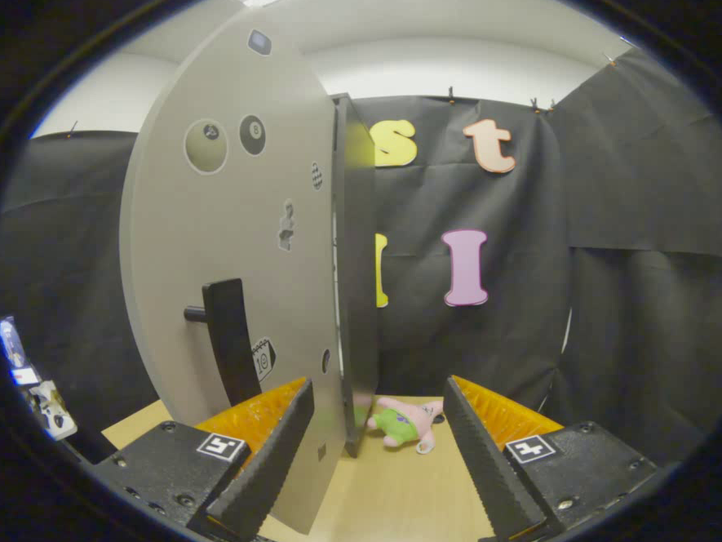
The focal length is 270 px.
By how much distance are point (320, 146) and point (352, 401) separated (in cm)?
54.7

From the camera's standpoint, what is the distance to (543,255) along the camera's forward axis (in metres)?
0.83

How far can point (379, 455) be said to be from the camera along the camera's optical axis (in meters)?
0.54

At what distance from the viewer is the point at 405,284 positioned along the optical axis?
950 millimetres

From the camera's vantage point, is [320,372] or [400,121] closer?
[320,372]

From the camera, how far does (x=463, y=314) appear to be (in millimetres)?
916

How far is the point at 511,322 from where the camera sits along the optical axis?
34.45 inches

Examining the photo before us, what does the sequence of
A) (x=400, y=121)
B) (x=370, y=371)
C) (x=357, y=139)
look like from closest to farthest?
1. (x=357, y=139)
2. (x=370, y=371)
3. (x=400, y=121)

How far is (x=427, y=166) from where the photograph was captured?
0.91m

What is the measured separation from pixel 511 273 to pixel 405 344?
0.51 metres

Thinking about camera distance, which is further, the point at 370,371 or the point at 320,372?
the point at 370,371

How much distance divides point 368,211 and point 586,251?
78.8cm

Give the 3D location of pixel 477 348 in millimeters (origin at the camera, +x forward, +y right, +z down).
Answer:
(916, 446, 340)

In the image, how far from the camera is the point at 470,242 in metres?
0.89

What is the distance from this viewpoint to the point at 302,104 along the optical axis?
0.31m

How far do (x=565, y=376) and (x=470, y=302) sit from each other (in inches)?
21.82

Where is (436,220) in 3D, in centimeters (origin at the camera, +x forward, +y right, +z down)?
(91.1, 26.4, -20.8)
